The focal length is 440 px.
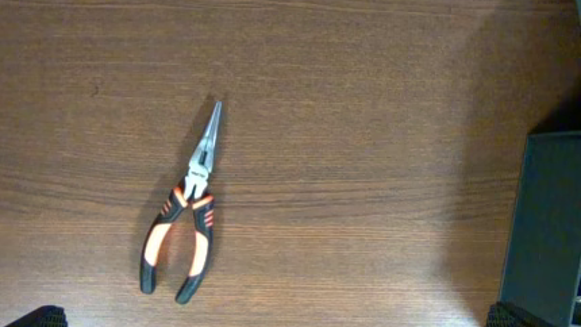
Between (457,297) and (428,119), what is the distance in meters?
0.155

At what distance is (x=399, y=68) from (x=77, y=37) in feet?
0.863

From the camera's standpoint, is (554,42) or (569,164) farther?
(554,42)

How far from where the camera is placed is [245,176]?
1.192 ft

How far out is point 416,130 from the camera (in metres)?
0.369

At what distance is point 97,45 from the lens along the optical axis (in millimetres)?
352

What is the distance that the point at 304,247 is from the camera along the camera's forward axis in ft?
1.210

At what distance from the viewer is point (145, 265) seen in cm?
34.6

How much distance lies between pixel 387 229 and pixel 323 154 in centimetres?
8.3

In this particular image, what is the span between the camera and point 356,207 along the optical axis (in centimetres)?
36.9

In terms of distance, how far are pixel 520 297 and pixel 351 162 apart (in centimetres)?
17.4

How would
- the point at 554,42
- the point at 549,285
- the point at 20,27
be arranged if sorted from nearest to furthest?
the point at 549,285, the point at 20,27, the point at 554,42

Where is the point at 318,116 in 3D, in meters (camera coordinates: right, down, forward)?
(0.023, -0.038, 0.364)

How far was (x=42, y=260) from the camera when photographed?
0.358 meters

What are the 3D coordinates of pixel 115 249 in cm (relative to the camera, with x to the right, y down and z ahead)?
(-14.6, 7.2, 36.1)

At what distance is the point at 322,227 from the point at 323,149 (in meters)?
0.066

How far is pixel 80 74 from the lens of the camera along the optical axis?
35.2cm

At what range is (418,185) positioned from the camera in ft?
1.217

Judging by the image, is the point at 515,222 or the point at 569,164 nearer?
the point at 569,164

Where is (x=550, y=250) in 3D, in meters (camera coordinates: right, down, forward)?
(0.193, 0.065, 0.328)

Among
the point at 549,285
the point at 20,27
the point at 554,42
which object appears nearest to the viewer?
the point at 549,285

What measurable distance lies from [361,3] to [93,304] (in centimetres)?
33.5

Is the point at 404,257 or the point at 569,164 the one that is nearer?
the point at 569,164
